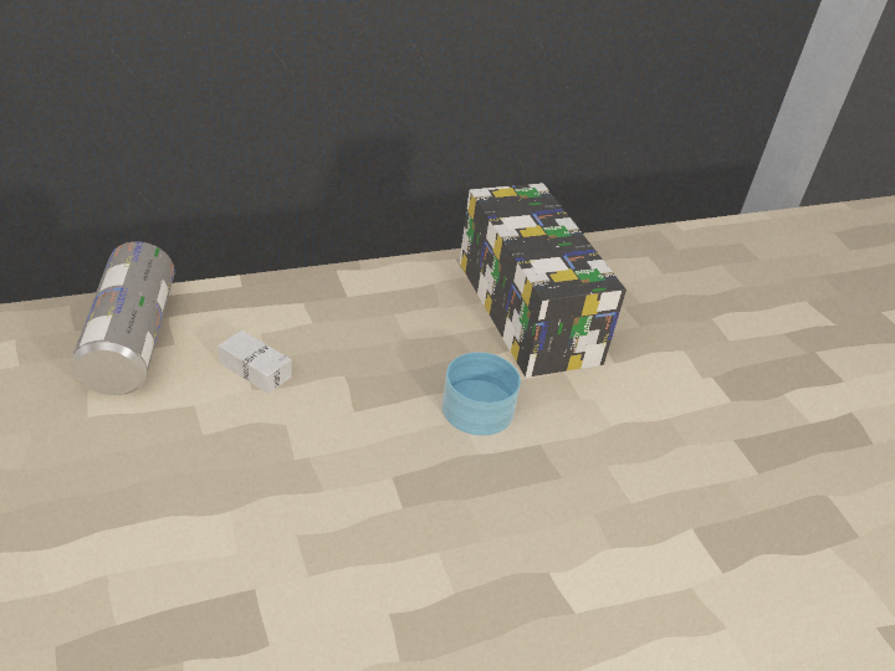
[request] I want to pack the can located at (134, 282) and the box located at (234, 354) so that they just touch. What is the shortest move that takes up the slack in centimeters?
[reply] 4.6
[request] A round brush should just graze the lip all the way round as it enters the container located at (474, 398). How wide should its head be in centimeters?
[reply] 5.4
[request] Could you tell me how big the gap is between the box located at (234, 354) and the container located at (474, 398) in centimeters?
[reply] 12.1
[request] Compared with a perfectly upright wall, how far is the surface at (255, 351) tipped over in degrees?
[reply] 90
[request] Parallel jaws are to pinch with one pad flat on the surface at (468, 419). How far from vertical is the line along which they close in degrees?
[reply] 90
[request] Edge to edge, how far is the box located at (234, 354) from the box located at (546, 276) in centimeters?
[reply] 18.5
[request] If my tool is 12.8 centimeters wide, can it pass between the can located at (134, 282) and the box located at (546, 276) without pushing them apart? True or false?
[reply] true
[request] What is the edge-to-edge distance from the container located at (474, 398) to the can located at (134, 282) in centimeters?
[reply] 22.1
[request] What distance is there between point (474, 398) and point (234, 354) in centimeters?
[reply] 18.9
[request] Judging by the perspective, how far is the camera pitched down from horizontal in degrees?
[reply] 40
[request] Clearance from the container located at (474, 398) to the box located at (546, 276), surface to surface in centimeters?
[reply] 2.8
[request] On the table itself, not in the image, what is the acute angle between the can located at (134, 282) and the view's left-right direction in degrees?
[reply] 85
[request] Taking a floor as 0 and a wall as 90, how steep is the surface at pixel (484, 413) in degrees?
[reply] 90
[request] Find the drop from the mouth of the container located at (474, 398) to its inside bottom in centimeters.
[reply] 2.9
